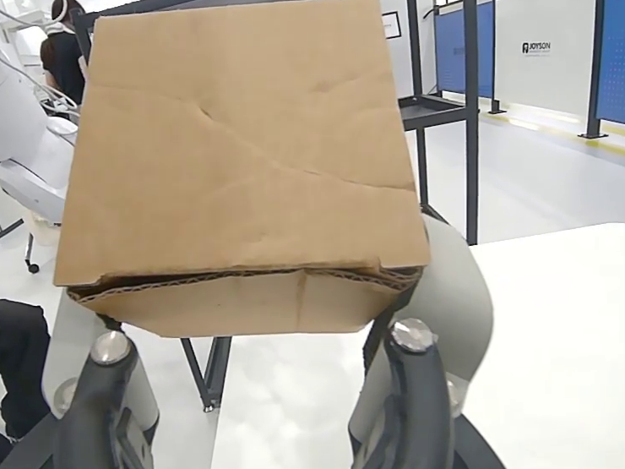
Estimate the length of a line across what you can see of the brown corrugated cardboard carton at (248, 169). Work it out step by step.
Real size ≈ 7.7 cm
Edge pixels: (70, 178), (411, 162)
Size in the image = √((411 - 70)² + (178 - 162)²) = 341 px
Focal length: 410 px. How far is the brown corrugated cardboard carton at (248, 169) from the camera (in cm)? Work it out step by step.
Distance from the camera = focal length × real size / size in the image = 410 × 7.7 / 341 = 9.3 cm
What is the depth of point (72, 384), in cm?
8.5
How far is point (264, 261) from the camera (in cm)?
8.2
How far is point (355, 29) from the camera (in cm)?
10.3
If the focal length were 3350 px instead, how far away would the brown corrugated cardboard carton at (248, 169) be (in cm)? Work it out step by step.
Distance from the camera = focal length × real size / size in the image = 3350 × 7.7 / 341 = 75.6 cm
